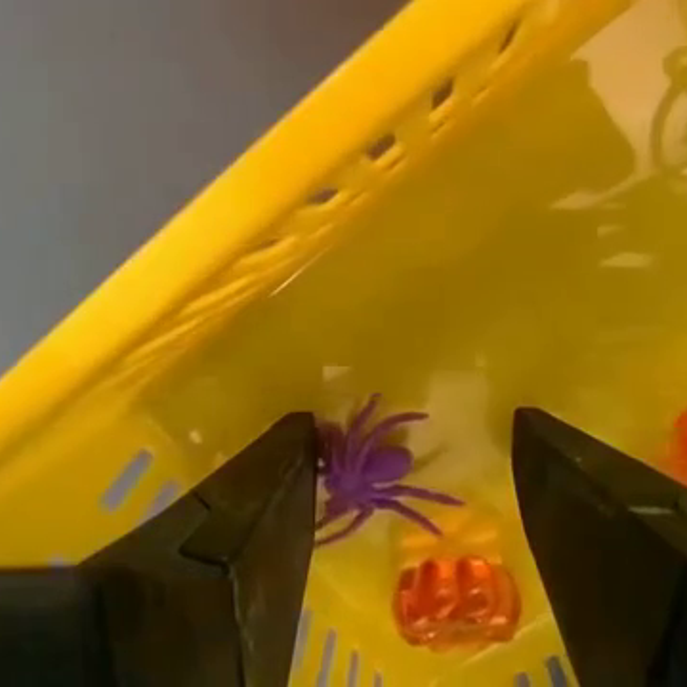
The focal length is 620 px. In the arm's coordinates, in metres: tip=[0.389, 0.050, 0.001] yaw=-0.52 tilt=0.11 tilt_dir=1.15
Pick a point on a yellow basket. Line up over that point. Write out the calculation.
Yellow basket: pixel (495, 239)
Spot straight below the gripper: (408, 449)
Offset right in the image ≈ 0.012 m
Offset up in the image ≈ 0.037 m
Image right, in the arm's axes = (cos(yaw), sin(yaw)) = (cos(-0.52), sin(-0.52)) = (0.868, -0.497)
Image up, in the arm's axes = (-sin(yaw), cos(yaw)) = (0.497, 0.868)
Move = offset right × image right + offset up × image up = 0.012 × (0.868, -0.497) + 0.037 × (0.497, 0.868) = (0.029, 0.026) m
Target = tip + move = (0.389, 0.050) + (0.029, 0.026) = (0.418, 0.076) m
Length of the move = √(0.029² + 0.026²) = 0.039 m
Lined up to begin with (within 0.02 m)? 0.039 ≥ 0.02, so no
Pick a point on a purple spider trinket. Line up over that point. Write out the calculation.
Purple spider trinket: pixel (363, 464)
Spot straight below the gripper: (408, 449)
Offset right in the image ≈ -0.009 m
Offset up in the image ≈ -0.003 m
Image right, in the arm's axes = (cos(yaw), sin(yaw)) = (cos(-0.52), sin(-0.52)) = (0.868, -0.497)
Image up, in the arm's axes = (-sin(yaw), cos(yaw)) = (0.497, 0.868)
Move = offset right × image right + offset up × image up = -0.009 × (0.868, -0.497) + (-0.003) × (0.497, 0.868) = (-0.009, 0.002) m
Target = tip + move = (0.389, 0.050) + (-0.009, 0.002) = (0.380, 0.052) m
Length of the move = √((-0.009)² + 0.002²) = 0.009 m
Lined up to begin with (within 0.02 m)? 0.009 < 0.02, so yes
